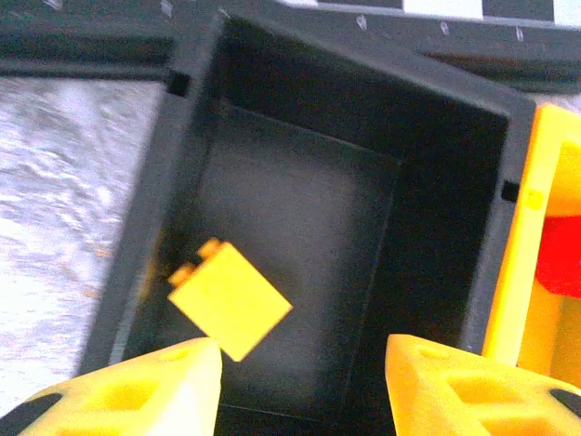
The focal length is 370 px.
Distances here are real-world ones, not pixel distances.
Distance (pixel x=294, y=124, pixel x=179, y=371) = 0.140 m.
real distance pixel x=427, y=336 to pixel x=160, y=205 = 0.106 m.
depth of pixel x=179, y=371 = 0.071 m.
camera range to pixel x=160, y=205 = 0.102 m.
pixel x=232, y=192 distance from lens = 0.181 m.
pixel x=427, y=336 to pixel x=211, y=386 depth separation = 0.052 m.
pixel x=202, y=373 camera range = 0.078 m.
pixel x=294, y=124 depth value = 0.185 m.
